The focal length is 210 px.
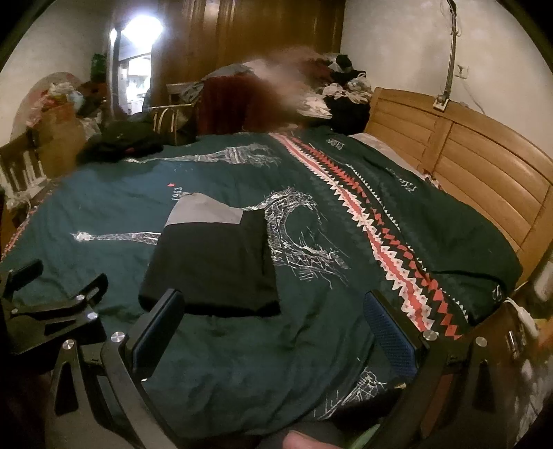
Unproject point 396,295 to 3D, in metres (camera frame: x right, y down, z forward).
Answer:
(0.246, 0.129, 0.370)

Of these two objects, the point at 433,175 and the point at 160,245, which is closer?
the point at 160,245

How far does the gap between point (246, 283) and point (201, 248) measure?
123 mm

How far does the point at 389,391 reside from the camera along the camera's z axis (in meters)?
0.230

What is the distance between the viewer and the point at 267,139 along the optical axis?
1.170 m

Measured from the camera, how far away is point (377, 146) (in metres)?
1.017

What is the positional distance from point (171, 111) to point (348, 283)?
1.191 meters

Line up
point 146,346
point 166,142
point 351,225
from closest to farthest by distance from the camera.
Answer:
1. point 146,346
2. point 351,225
3. point 166,142

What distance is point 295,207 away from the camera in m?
0.604

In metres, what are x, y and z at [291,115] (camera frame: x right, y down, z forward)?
(0.116, -0.868, 1.408)

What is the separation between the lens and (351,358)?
28.4cm

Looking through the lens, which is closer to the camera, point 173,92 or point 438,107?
point 438,107

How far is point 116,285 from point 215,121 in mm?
1378

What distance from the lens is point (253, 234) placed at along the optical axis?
0.476m

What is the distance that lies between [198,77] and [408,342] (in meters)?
2.182

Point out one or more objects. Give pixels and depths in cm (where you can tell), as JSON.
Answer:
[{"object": "wooden headboard", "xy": [467, 166]}, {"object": "bedspread", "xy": [346, 345], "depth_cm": 30.3}]

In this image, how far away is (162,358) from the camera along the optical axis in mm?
257

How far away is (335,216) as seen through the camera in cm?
58.7
